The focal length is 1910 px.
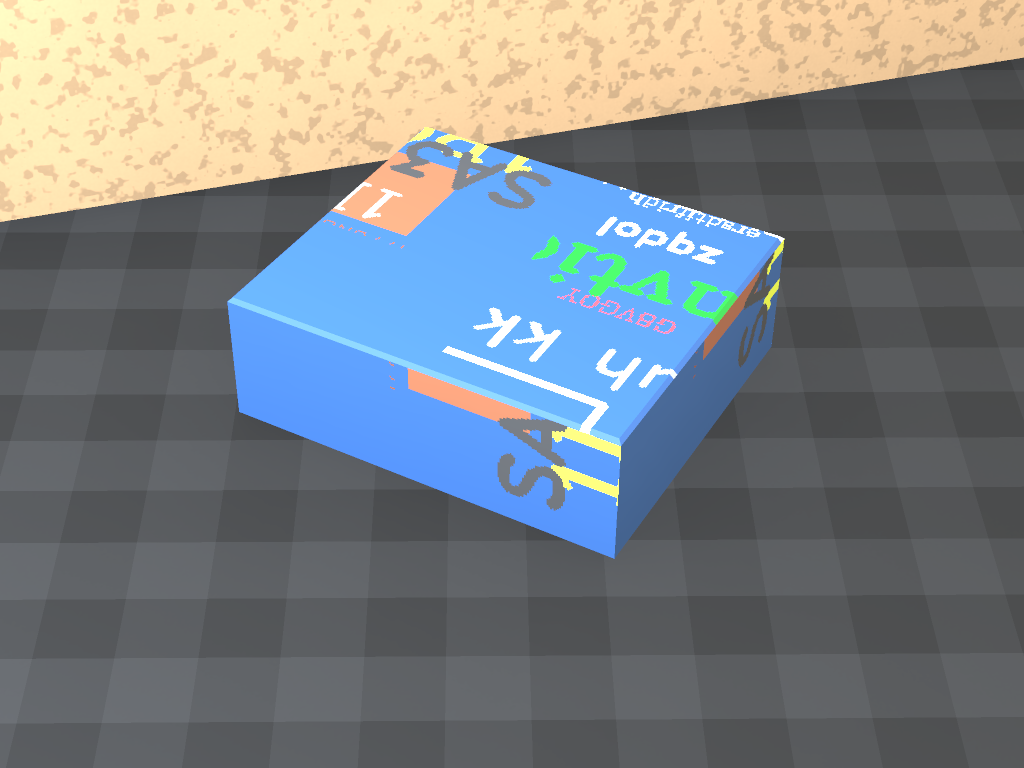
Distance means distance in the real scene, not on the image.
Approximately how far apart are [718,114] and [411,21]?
8.5 cm

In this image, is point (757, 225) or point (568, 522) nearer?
point (568, 522)

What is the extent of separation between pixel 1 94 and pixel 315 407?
105mm

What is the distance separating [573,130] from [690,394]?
0.12 meters

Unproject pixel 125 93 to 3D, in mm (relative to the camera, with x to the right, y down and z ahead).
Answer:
(-84, -63, 413)

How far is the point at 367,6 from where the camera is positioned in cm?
41.7

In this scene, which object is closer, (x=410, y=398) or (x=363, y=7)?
(x=410, y=398)

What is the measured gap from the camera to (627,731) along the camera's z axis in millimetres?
315

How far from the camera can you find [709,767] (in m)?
0.31

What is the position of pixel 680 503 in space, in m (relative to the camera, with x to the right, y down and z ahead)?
(0.032, 0.022, 0.358)

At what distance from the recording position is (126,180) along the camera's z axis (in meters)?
0.43

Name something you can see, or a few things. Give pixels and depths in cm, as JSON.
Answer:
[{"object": "box", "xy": [509, 334], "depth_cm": 35.0}]

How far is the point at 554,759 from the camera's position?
1.017ft

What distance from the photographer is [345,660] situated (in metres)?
0.33

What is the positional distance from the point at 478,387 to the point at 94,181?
130 mm

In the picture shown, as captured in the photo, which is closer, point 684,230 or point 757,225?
point 684,230

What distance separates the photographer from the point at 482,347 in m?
0.35

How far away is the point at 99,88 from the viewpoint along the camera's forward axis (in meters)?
0.41
